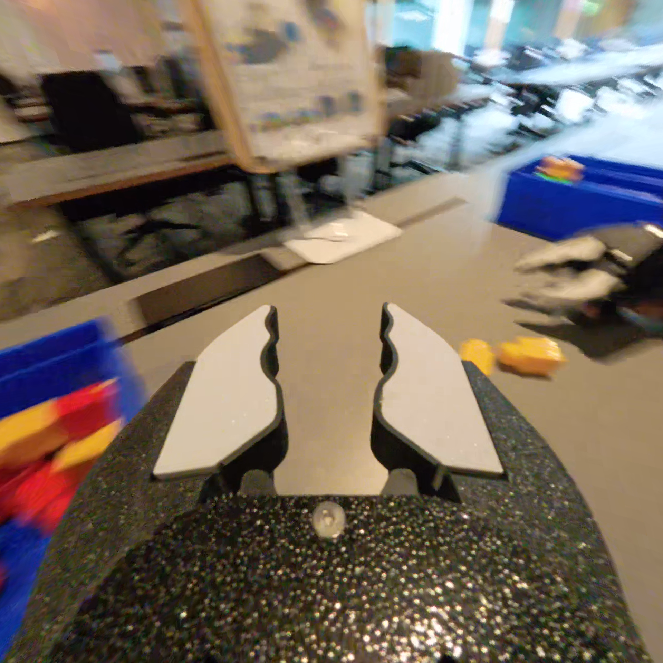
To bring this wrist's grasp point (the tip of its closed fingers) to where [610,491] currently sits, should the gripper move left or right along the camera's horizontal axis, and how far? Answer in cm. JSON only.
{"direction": "right", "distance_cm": 25.5}

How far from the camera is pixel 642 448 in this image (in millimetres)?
278

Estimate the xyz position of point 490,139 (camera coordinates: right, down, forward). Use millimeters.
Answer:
(2271, -2744, 3972)

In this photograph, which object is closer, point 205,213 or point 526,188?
point 526,188

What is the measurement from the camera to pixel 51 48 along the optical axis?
4671 mm

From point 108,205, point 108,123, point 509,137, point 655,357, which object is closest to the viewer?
point 655,357

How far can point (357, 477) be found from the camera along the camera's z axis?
271 mm

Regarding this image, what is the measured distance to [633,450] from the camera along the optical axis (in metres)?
0.278

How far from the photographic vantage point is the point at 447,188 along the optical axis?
31.01 inches

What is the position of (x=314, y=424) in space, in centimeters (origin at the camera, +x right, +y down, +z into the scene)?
(-1.9, 10.4, 31.0)

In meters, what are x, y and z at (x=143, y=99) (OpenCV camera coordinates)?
(-1.978, -2.439, 2.926)

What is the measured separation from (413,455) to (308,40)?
0.638 metres

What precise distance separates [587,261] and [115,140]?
10.290 ft

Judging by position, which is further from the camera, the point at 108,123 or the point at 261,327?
the point at 108,123

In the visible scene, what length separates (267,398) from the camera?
3.10 inches

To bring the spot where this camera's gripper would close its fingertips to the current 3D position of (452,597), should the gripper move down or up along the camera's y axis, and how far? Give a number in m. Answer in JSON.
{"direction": "down", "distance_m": 0.049}

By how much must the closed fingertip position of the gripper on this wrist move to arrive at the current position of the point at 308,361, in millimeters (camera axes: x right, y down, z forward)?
(-30, 50, 229)

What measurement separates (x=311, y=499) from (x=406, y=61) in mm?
3212

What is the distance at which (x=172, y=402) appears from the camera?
7.7cm

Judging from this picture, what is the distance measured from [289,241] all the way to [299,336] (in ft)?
0.937

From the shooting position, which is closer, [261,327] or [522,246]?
[261,327]

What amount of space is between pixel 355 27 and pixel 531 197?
0.451 metres

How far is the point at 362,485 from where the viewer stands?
0.265m

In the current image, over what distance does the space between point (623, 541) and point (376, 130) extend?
71.0cm

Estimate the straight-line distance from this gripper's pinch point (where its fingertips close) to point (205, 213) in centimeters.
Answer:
306.5

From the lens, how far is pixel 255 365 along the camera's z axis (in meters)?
0.090

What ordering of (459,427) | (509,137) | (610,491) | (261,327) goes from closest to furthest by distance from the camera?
(459,427) < (261,327) < (610,491) < (509,137)
